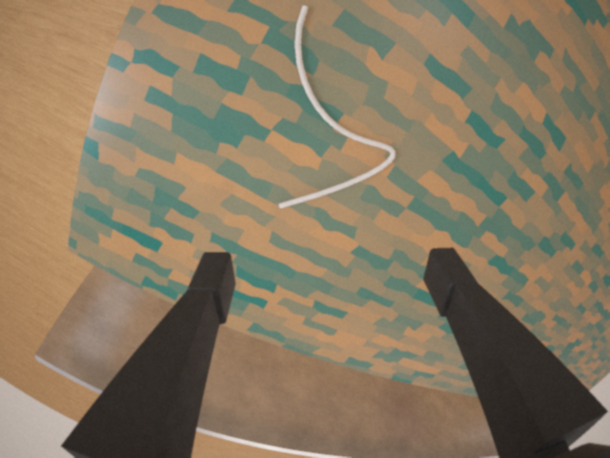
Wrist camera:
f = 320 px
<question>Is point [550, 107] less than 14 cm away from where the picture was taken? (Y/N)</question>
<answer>N</answer>
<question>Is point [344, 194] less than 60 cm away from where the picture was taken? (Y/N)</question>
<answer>Y</answer>
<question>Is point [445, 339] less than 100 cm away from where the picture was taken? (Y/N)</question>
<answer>Y</answer>
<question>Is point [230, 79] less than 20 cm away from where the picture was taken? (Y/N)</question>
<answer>N</answer>
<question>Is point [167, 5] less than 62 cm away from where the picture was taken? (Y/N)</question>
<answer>Y</answer>
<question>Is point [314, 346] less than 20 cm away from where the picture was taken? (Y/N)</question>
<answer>N</answer>
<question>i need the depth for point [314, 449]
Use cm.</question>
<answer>54.8</answer>
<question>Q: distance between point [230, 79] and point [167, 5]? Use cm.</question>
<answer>11.2</answer>
